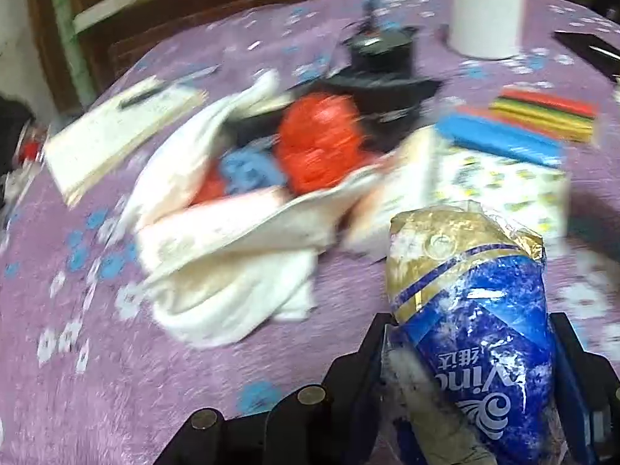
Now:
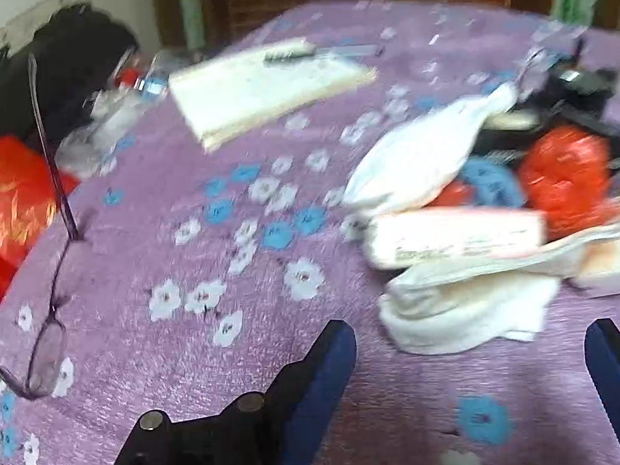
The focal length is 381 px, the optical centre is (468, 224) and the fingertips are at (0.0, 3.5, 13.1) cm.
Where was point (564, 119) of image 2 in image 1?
[323, 86]
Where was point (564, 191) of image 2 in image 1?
[317, 159]
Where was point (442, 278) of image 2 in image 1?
[172, 270]
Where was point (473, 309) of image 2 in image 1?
[226, 295]
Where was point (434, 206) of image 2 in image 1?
[193, 205]
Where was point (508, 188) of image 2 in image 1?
[268, 171]
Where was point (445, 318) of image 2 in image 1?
[204, 308]
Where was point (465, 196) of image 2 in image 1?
[220, 189]
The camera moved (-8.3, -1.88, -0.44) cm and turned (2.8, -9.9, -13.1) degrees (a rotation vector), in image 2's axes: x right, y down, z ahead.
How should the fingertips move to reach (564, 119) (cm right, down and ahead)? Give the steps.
Match in image 1: (323, 86)
Lens distortion: too large to triangulate
Depth: about 20.3 cm
Right of the camera: about 5.4 cm
Down from the camera: about -5.9 cm
From the fingertips = (right, down, depth) - fingertips = (5.4, -5.9, 20.3) - (0.0, 3.5, 13.1) = (5.4, -9.4, 7.2) cm
If I closed now, would that point be between the fingertips? no
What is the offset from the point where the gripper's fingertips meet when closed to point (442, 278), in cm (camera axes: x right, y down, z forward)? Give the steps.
Match in image 1: (172, 270)
Lens distortion: too large to triangulate
Depth: about 13.1 cm
Right of the camera = (x - centre x) * depth / focal length = (442 - 468) * 13.1 / 381 = -0.9 cm
Down from the camera = (y - centre y) * depth / focal length = (278 - 224) * 13.1 / 381 = 1.9 cm
From the fingertips = (right, down, depth) - fingertips = (-0.9, 1.9, 13.1) - (0.0, 3.5, 13.1) = (-0.9, -1.6, 0.0) cm
If I closed now, would that point be between the fingertips? maybe
